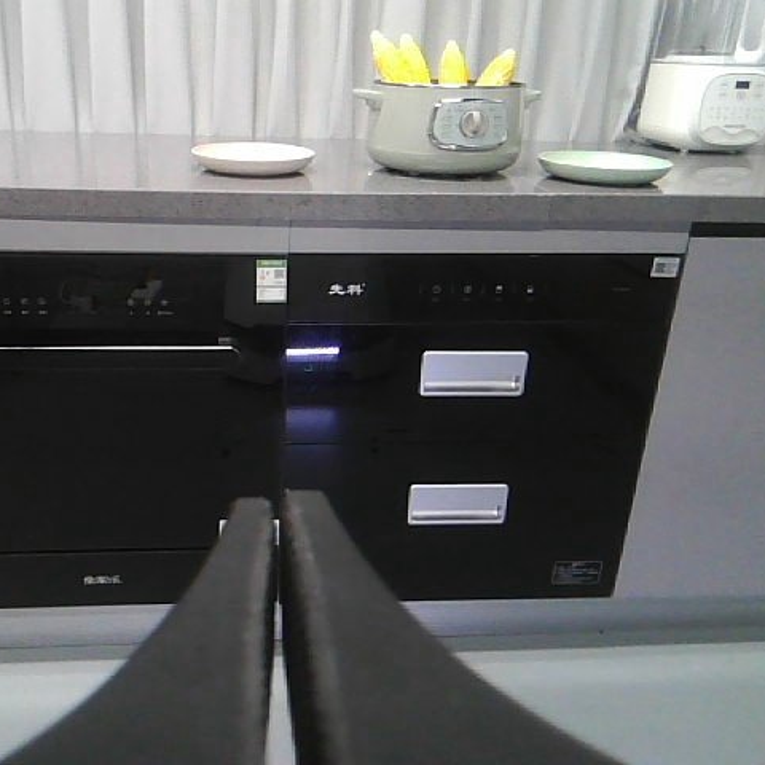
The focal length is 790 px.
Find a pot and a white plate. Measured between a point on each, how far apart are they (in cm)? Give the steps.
Pot: pixel (427, 128), depth ≈ 116.8 cm
White plate: pixel (615, 171), depth ≈ 115.3 cm
Offset across the image ≈ 27.6 cm
Depth offset = 116.8 − 115.3 = 1.5 cm
Total distance = √(offset across the image² + depth offset²) = √(27.6² + 1.5²) = 27.6 cm
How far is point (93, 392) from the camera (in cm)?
118.1
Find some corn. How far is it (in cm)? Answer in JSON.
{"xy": [499, 72], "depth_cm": 126.3}
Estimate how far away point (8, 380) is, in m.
1.16
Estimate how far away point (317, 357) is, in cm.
119.4
